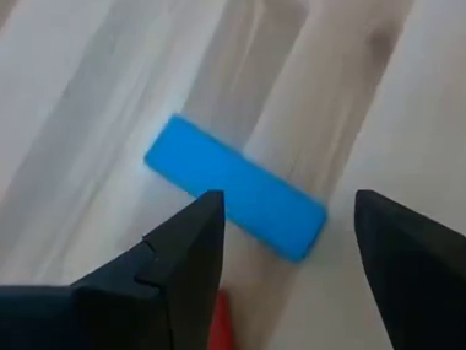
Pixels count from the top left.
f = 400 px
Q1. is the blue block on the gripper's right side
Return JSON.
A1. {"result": false}

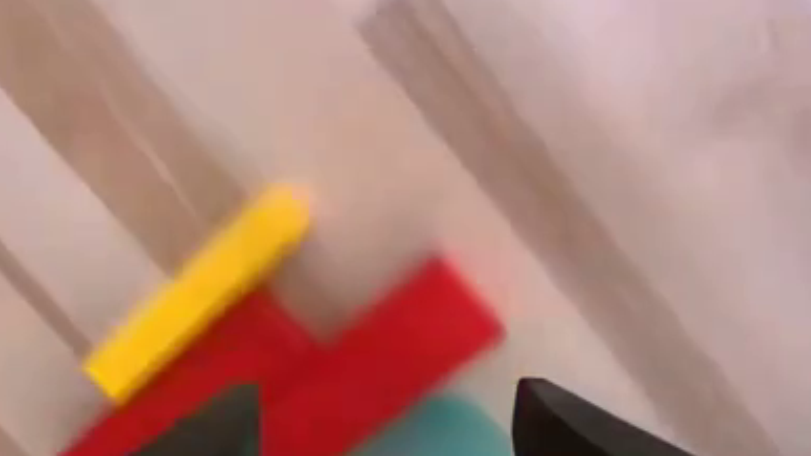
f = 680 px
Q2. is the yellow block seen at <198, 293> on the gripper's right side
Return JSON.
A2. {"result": false}

